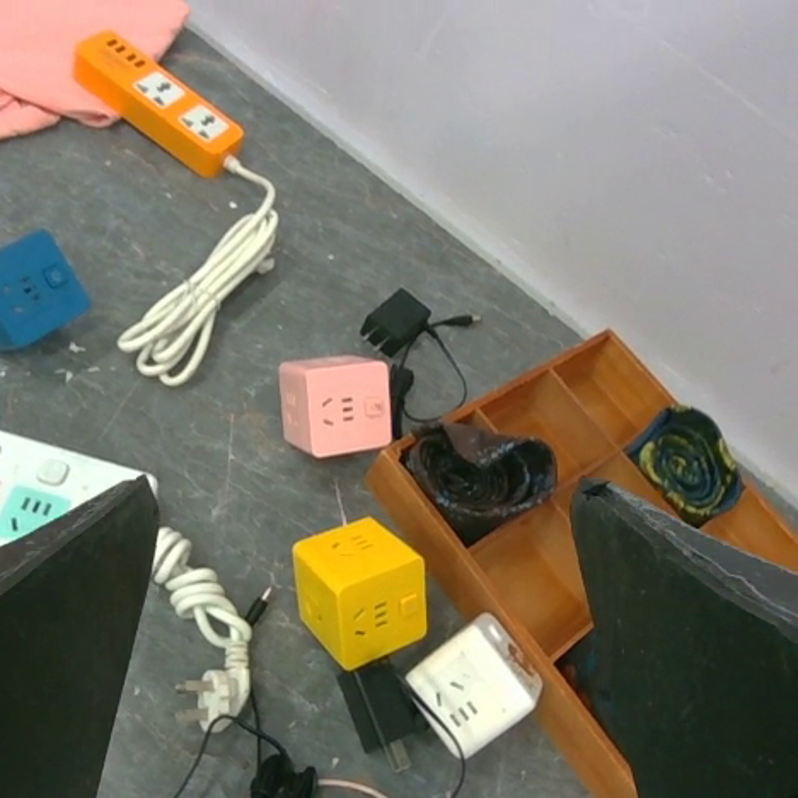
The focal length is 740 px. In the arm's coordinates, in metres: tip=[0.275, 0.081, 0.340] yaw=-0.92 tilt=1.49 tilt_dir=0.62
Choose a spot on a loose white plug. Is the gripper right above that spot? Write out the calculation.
Loose white plug: at (207, 691)
Spot straight below the gripper: (200, 750)
Gap right in the image: about 0.001 m
Gap up in the image: about 0.031 m
Image right, in the arm's axes = (cos(yaw), sin(yaw)) = (cos(-0.92), sin(-0.92)) = (0.606, -0.796)
Image up, in the arm's axes = (-sin(yaw), cos(yaw)) = (0.796, 0.606)
Move = gap right * image right + gap up * image up = 0.001 * (0.606, -0.796) + 0.031 * (0.796, 0.606) = (0.025, 0.018) m
New position = tip + move = (0.275, 0.081) + (0.025, 0.018) = (0.300, 0.099) m
Distance to move = sqrt(0.025^2 + 0.018^2) = 0.031 m
Lined up (within 0.02 m)? 0.031 >= 0.02, so no
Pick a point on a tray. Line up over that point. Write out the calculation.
Tray: at (531, 570)
Spot straight below the gripper: (200, 750)
Gap right in the image: about 0.217 m
Gap up in the image: about 0.128 m
Image right, in the arm's axes = (cos(yaw), sin(yaw)) = (cos(-0.92), sin(-0.92)) = (0.606, -0.796)
Image up, in the arm's axes = (-sin(yaw), cos(yaw)) = (0.796, 0.606)
Move = gap right * image right + gap up * image up = 0.217 * (0.606, -0.796) + 0.128 * (0.796, 0.606) = (0.233, -0.095) m
New position = tip + move = (0.275, 0.081) + (0.233, -0.095) = (0.508, -0.014) m
Distance to move = sqrt(0.233^2 + (-0.095)^2) = 0.252 m
Lined up before moving (within 0.02 m)? 0.252 >= 0.02, so no
